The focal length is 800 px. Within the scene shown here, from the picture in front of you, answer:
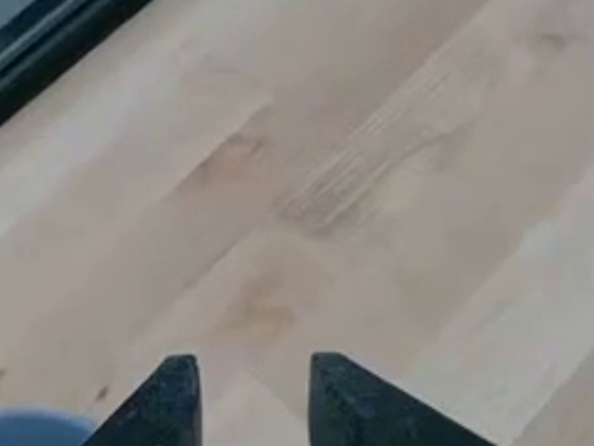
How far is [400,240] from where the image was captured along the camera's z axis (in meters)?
0.354

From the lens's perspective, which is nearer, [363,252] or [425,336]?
[425,336]

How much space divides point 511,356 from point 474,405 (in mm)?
25

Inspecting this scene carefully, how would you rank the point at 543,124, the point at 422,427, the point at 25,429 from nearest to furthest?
the point at 422,427 → the point at 25,429 → the point at 543,124

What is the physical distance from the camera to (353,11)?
1.431ft

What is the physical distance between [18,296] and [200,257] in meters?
0.089

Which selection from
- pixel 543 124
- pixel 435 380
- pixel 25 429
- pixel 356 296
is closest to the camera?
pixel 25 429

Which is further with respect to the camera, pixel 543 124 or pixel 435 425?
pixel 543 124

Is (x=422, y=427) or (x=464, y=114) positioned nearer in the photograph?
(x=422, y=427)

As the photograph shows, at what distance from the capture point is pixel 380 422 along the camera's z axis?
0.278 ft

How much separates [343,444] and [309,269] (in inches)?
10.28

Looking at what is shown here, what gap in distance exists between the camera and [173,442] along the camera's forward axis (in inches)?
3.02

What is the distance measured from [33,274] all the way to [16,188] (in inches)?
2.24

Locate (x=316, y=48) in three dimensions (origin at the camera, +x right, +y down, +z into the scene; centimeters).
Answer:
(0.9, -9.1, 42.5)

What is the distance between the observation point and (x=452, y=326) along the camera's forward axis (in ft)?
1.078

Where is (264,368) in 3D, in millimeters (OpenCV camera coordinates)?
(-14, 60, 328)

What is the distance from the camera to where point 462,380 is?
316 mm

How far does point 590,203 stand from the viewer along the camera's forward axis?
1.156 ft

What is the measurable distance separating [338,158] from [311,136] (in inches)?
0.75

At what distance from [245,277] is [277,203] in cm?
4.1

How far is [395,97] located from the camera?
0.399 metres

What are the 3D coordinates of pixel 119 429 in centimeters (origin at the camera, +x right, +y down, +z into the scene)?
(-1.8, 2.1, 7.9)

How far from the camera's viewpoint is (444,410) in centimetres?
31.0
